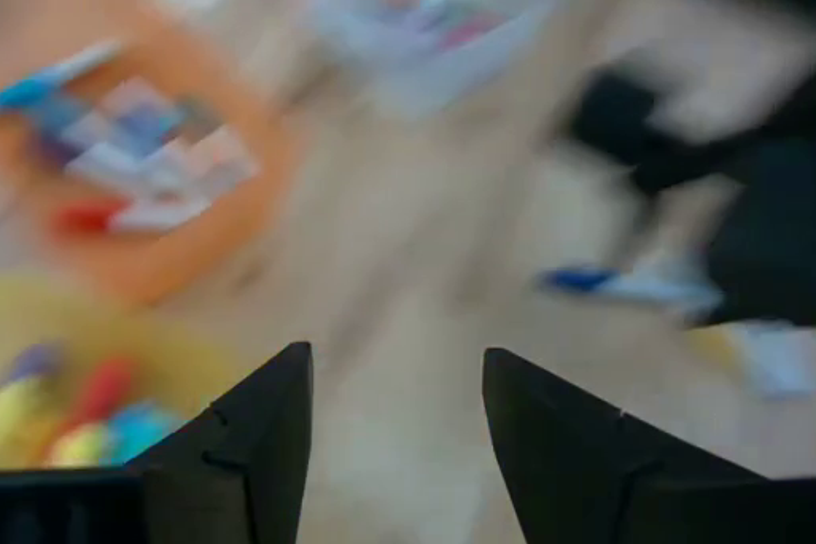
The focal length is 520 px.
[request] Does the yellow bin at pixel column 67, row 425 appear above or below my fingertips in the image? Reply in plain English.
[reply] In the image, the yellow bin at pixel column 67, row 425 is below the fingertips.
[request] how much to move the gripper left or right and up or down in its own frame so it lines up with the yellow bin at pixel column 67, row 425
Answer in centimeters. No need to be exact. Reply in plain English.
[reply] You'd move 14 centimetres left and 9 centimetres down.
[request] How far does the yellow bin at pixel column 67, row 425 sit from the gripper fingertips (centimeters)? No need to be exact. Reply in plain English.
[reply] Around 19 centimetres, I'd say.
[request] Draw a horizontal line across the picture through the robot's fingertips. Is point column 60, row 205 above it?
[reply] Yes.
